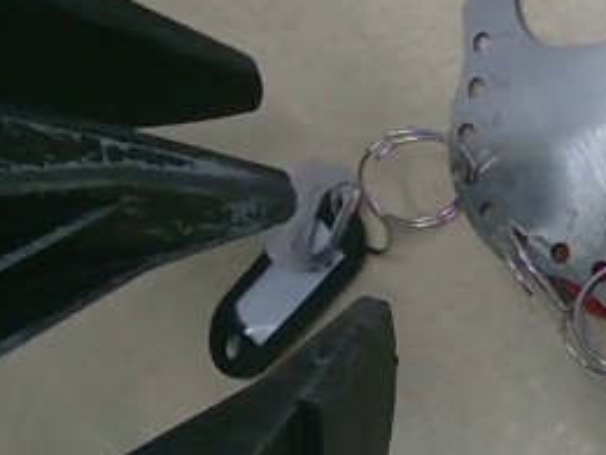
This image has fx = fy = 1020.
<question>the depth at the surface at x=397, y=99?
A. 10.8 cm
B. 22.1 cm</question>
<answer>B. 22.1 cm</answer>
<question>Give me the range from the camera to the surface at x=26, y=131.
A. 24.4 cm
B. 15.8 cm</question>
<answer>B. 15.8 cm</answer>
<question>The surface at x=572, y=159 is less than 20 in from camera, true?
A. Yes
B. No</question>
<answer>A. Yes</answer>
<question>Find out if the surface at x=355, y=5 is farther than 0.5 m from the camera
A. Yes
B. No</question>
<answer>B. No</answer>
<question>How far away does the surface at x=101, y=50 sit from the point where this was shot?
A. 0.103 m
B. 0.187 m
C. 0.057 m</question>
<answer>B. 0.187 m</answer>
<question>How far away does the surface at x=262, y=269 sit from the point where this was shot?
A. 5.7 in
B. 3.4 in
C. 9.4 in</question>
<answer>C. 9.4 in</answer>
